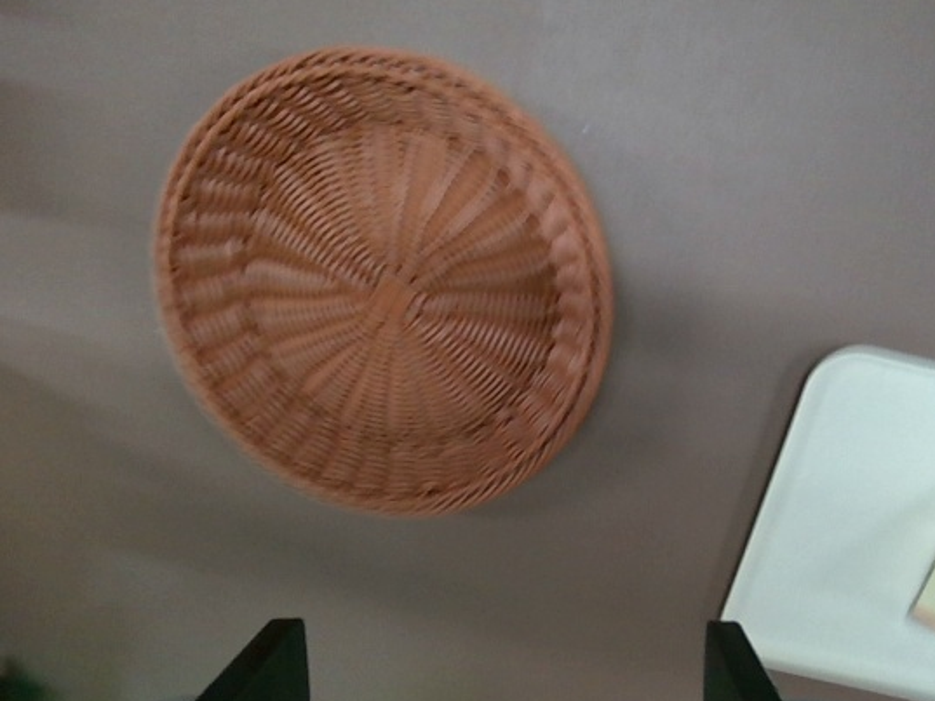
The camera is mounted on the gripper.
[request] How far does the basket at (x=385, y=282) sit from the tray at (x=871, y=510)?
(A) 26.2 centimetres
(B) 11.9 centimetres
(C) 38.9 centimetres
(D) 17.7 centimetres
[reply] C
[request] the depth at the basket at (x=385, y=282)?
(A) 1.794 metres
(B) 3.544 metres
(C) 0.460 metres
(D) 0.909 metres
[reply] C
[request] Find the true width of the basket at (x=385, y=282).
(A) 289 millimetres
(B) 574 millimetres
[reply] A
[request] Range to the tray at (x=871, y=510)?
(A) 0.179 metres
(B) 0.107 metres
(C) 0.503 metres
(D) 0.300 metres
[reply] C
